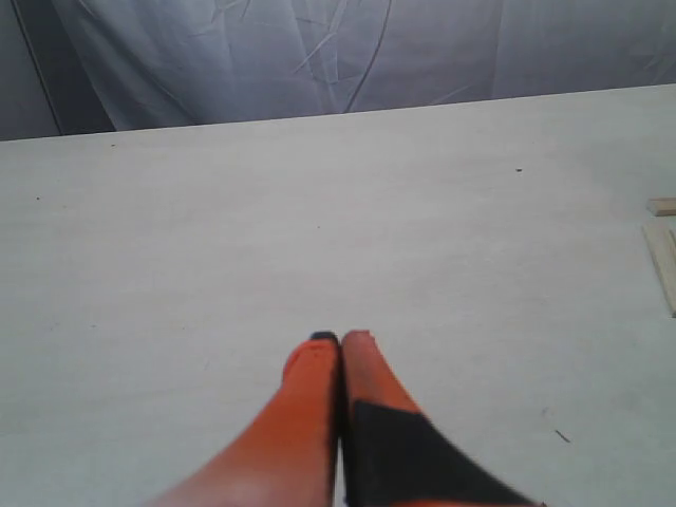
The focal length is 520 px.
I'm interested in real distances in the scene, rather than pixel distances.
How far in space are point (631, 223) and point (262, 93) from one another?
539 mm

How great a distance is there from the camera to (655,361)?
13.08 inches

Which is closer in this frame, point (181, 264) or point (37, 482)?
point (37, 482)

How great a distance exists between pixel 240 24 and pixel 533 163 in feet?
1.454

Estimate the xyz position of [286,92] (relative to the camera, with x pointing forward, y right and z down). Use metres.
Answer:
(0.795, -0.076, -0.210)

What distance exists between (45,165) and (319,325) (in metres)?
0.391

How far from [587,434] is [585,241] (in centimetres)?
19.1

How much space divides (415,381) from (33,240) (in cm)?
34.9

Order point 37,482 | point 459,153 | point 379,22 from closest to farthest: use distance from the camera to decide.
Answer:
point 37,482, point 459,153, point 379,22

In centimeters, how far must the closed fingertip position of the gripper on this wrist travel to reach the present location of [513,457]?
20.7

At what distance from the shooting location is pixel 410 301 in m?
0.381

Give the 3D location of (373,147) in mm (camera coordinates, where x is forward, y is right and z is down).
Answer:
(592, 42, -94)

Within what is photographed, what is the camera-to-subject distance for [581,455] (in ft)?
0.923

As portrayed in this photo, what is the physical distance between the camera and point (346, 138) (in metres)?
0.612

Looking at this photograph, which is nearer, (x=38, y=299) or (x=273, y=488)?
(x=273, y=488)

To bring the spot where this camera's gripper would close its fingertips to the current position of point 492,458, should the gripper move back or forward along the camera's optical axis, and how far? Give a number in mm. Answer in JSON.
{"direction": "forward", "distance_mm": 161}

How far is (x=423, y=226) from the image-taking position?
45.9 cm

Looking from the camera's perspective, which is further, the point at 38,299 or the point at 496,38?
the point at 496,38

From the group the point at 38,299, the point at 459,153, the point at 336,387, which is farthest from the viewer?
the point at 459,153

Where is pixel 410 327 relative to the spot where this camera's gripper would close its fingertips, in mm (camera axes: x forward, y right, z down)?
(240, 50, 36)

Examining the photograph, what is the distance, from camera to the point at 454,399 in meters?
0.312

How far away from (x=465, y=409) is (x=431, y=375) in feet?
0.096

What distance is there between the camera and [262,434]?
75 mm

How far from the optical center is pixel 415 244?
17.21 inches

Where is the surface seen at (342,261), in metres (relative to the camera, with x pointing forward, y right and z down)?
(0.421, 0.005, 0.025)

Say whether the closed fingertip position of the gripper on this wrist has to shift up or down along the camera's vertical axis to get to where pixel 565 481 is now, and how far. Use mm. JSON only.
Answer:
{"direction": "down", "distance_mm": 97}

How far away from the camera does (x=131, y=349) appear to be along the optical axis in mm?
350
